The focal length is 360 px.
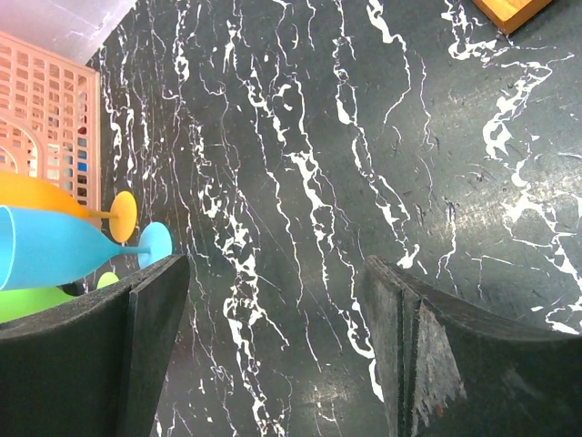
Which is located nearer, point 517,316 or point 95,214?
point 517,316

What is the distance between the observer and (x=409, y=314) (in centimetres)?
9.3

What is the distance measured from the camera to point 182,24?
47.3 centimetres

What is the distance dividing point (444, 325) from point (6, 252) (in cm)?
43.8

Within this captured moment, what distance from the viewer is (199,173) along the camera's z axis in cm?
42.5

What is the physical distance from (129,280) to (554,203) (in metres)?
0.242

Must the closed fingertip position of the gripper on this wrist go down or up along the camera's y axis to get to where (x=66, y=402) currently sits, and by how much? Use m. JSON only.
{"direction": "down", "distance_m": 0.017}

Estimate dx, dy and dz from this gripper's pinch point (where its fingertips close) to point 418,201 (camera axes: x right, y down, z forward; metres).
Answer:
(0.104, -0.032, 0.121)

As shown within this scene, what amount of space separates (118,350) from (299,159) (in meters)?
0.272

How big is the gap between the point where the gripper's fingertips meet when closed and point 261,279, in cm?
21.1

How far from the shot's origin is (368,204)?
294mm

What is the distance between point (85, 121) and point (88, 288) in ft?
0.880

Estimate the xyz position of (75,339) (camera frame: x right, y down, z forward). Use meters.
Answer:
(-0.042, 0.023, 0.069)

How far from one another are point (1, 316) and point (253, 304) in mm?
282

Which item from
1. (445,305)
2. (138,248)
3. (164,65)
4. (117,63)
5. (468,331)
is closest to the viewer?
(468,331)

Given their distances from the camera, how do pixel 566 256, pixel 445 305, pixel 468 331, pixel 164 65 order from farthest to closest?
pixel 164 65
pixel 566 256
pixel 445 305
pixel 468 331

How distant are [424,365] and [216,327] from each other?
33.3 cm

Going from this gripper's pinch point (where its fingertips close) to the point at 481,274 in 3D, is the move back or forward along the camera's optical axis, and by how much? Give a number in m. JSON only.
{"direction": "forward", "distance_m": 0.092}

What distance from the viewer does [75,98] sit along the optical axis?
56.5 centimetres

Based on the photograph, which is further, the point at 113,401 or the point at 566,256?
the point at 566,256

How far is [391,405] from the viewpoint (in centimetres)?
10.9

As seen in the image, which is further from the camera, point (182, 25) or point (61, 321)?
point (182, 25)

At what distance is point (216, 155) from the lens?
0.410 meters

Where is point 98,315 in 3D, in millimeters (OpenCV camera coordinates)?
(-44, 21, 81)

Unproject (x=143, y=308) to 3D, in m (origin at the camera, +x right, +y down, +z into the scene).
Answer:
(-0.042, 0.025, 0.102)

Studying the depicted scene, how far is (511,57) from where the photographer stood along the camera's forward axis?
241 mm

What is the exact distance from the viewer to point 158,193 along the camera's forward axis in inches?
18.59
